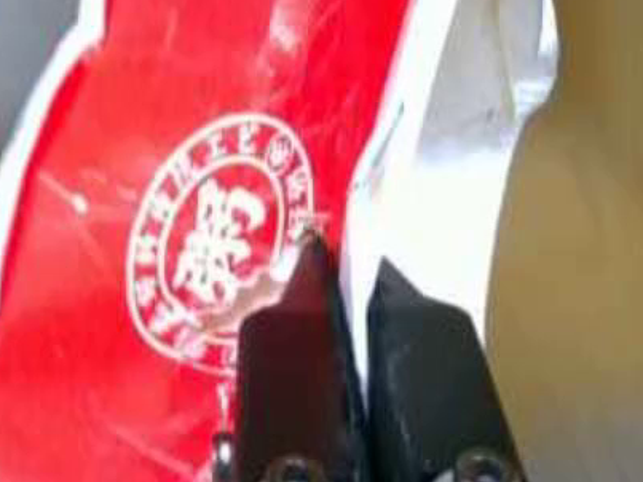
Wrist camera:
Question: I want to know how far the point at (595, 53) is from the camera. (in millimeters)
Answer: Roughly 583mm.

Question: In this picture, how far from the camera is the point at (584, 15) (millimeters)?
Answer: Roughly 589mm.

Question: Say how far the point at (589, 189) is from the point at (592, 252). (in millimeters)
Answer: Roughly 56mm.

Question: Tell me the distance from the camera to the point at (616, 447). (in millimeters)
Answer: Roughly 521mm.

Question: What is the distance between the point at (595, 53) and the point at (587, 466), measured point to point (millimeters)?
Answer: Roughly 226mm.

